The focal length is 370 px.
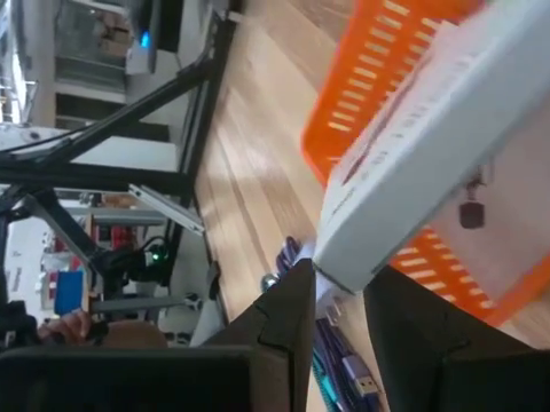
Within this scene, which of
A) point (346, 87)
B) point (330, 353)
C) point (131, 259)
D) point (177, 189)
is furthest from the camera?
point (131, 259)

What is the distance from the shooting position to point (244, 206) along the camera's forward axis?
46.2 centimetres

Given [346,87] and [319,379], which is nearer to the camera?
[346,87]

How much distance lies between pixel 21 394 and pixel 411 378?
0.062 metres

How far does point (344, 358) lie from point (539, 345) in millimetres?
127

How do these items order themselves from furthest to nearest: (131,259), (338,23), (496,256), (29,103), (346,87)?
1. (29,103)
2. (131,259)
3. (338,23)
4. (346,87)
5. (496,256)

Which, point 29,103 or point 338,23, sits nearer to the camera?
point 338,23

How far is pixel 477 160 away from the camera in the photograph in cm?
6.4

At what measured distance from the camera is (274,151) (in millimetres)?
394

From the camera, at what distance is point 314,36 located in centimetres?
33.3

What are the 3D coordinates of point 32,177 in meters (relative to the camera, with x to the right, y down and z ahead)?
(-0.360, -0.042, 0.584)

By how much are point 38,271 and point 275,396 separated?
4326 mm

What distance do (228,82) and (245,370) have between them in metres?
0.542

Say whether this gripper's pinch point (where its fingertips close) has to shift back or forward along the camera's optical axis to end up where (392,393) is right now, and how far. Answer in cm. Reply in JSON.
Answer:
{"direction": "back", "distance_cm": 2.6}

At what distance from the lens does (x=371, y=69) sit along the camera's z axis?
202 mm

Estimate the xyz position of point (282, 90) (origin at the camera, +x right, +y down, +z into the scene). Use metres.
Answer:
(0.009, -0.118, 0.385)

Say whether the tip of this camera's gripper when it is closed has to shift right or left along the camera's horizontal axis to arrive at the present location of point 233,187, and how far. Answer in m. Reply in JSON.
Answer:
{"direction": "left", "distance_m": 0.073}

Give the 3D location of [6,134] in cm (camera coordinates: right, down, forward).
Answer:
(-238.2, -63.7, 350.2)

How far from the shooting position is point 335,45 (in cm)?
30.4

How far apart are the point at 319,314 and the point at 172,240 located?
0.550m

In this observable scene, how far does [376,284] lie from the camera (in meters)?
0.089

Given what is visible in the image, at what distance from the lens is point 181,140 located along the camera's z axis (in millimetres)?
700

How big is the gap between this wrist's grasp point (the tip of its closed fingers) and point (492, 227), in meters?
0.100

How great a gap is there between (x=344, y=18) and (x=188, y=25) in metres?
0.637

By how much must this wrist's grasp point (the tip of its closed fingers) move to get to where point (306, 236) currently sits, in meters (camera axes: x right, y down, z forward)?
(0.009, 0.007, 0.217)

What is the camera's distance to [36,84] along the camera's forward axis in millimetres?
4203
